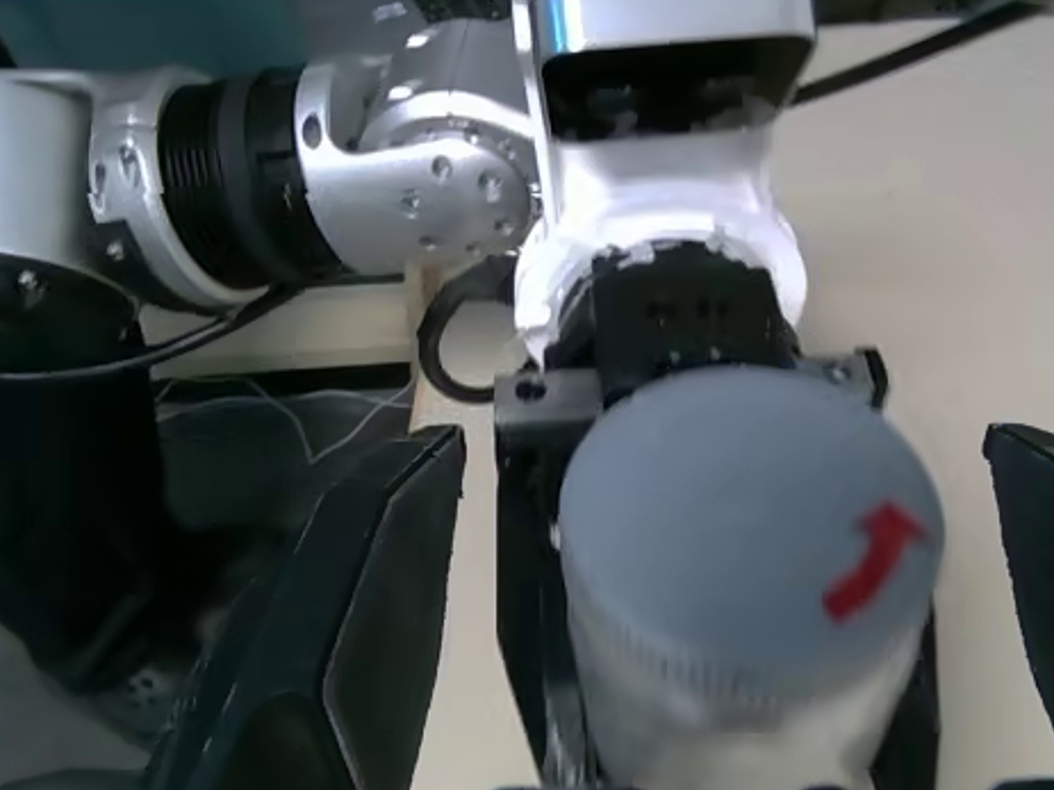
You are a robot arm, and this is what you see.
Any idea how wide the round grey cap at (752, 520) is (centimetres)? Close to 4.7 cm.
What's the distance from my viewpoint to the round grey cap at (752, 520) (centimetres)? 11.1 cm.
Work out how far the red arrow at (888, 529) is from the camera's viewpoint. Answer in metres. The red arrow at (888, 529) sits about 0.111 m away.
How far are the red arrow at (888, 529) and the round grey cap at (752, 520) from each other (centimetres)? approx 1.7 cm
